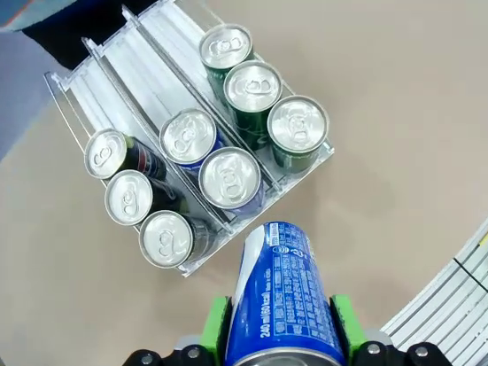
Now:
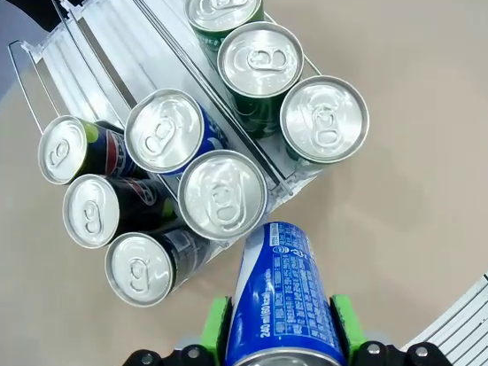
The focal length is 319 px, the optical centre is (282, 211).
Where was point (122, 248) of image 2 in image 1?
[154, 223]
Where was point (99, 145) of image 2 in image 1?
[133, 152]
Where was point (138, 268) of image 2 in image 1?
[166, 237]
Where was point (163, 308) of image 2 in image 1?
[177, 295]
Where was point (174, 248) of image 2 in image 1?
[194, 225]
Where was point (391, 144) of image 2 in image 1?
[361, 152]
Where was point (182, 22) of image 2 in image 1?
[190, 62]
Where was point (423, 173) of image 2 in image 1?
[390, 173]
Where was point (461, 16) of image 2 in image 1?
[419, 42]
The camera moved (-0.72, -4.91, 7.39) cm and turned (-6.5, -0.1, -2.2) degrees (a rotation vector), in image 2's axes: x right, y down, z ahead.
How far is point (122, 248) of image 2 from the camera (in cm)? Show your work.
In image 1: (154, 223)
Lens distortion: too large to triangulate
Depth by eye ≈ 19.7 cm
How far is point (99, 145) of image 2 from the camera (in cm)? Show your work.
In image 1: (133, 152)
Lens distortion: too large to triangulate
Depth by eye ≈ 21.0 cm
